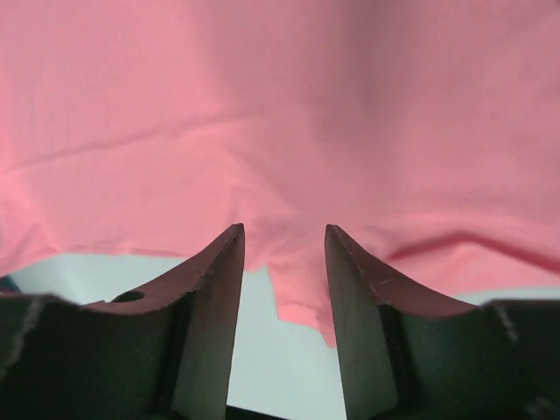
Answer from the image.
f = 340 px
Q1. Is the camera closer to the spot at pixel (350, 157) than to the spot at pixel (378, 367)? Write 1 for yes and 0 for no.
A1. 0

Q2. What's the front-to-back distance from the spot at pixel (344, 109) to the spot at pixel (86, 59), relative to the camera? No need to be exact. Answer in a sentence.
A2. My estimate is 6 centimetres.

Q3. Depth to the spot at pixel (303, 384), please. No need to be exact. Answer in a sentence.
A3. The spot at pixel (303, 384) sits about 34 centimetres away.

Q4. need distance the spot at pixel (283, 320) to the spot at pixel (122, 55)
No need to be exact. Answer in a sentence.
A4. The distance is about 26 centimetres.

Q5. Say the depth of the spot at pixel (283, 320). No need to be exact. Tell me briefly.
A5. 31 centimetres from the camera.

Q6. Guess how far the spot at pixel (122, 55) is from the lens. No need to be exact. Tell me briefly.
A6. Maybe 26 centimetres.

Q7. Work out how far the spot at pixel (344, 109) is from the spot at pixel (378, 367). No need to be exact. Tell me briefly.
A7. Best guess: 17 centimetres.

